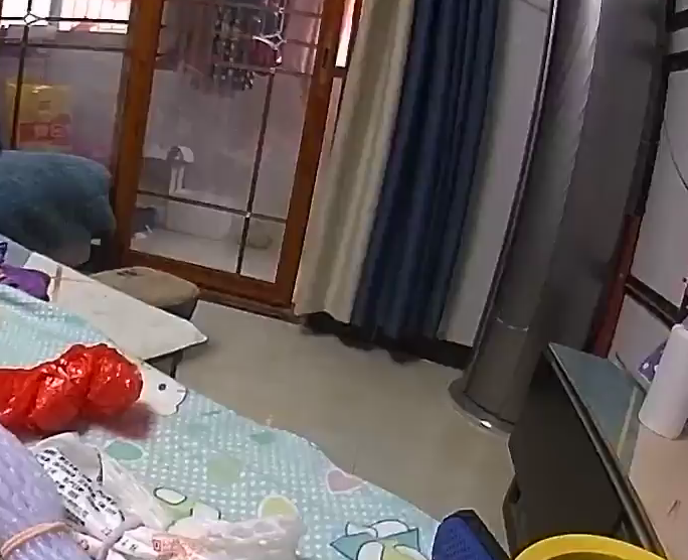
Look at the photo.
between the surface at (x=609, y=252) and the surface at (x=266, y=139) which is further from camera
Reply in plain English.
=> Comparing the surface at (x=266, y=139) and the surface at (x=609, y=252), the more distant object is the surface at (x=266, y=139).
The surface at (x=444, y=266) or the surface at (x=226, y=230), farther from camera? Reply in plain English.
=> Depth comparison of the surface at (x=444, y=266) and the surface at (x=226, y=230): the farther is the surface at (x=226, y=230).
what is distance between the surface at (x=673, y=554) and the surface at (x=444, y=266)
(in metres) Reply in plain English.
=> The distance separating the surface at (x=673, y=554) and the surface at (x=444, y=266) is roughly 1.60m.
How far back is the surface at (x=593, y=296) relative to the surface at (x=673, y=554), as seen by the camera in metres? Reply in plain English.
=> The additional distance from the camera to the surface at (x=593, y=296), beyond the surface at (x=673, y=554), is 1.26m.
